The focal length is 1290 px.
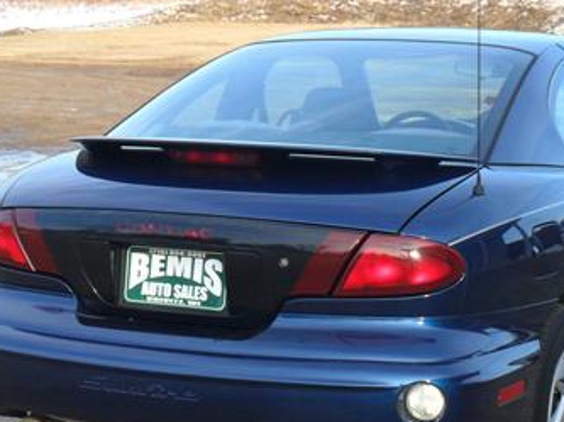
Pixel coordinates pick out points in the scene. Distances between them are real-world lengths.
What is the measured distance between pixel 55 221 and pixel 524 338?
1410 mm

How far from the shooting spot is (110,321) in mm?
3729

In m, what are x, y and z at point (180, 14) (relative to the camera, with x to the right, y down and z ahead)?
(-3.54, -6.89, 46.02)

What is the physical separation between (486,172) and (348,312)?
0.70 meters

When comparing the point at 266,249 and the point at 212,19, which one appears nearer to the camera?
the point at 266,249

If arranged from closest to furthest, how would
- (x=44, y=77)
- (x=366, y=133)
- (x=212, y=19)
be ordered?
(x=366, y=133) → (x=44, y=77) → (x=212, y=19)

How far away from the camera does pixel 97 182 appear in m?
3.94

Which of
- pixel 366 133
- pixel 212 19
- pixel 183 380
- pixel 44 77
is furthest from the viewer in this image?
pixel 212 19

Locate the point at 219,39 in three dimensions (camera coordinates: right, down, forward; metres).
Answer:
(-1.66, -4.56, 34.90)

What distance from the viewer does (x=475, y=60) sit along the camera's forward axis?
4.59m

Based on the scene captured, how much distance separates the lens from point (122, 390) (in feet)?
11.8

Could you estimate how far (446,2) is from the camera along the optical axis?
45107 mm

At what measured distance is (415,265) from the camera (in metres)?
3.43

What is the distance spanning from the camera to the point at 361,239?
3.46 metres

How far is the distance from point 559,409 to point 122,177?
151 cm

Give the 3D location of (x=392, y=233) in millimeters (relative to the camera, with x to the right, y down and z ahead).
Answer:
(293, 59, 3444)

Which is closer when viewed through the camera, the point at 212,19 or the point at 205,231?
the point at 205,231

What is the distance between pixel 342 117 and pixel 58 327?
4.01ft

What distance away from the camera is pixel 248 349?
3482mm

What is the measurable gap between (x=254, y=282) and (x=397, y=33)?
1804mm

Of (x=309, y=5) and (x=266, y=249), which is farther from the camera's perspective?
(x=309, y=5)

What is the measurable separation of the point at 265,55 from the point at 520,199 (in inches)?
61.2

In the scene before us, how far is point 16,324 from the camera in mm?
3845
